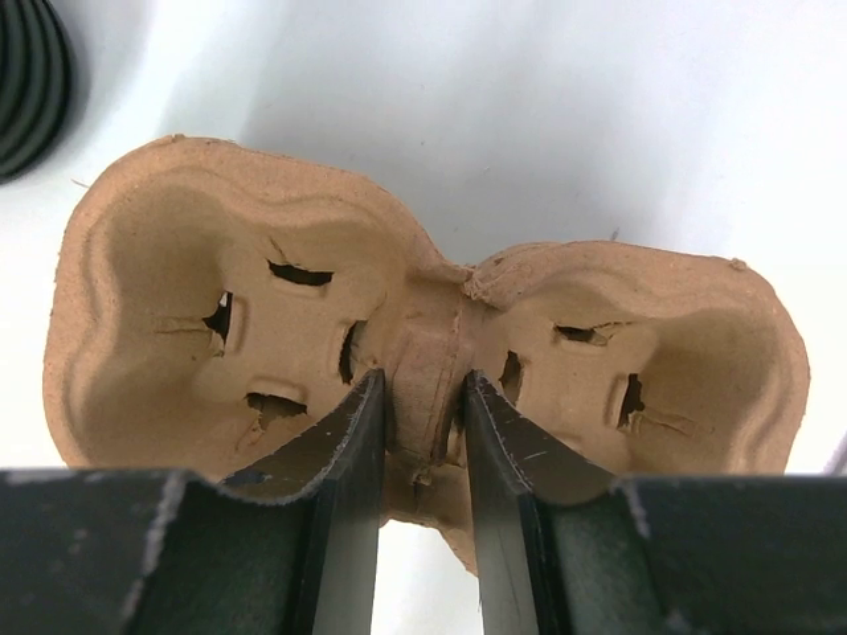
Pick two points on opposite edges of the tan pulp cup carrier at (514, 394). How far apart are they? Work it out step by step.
True span ≈ 20.4 cm
Edge pixels: (56, 288), (786, 457)
Apparent span = √((786 − 56)² + (457 − 288)²) = 749 px
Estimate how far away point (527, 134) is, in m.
0.23
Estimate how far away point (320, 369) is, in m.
0.17
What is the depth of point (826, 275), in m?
0.26
